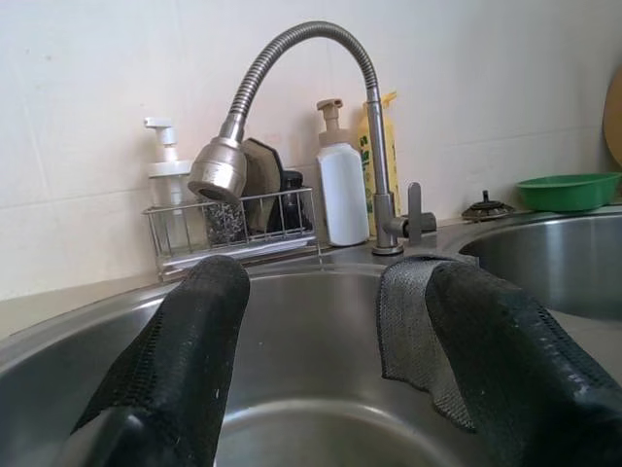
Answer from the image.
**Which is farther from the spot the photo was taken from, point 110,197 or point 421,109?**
Point 421,109

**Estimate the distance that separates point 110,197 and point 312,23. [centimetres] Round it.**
About 32 cm

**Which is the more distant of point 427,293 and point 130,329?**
Point 130,329

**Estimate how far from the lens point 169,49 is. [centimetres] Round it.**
About 50 cm

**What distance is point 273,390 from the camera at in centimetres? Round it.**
About 46 cm

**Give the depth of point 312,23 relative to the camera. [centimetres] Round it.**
About 38 cm

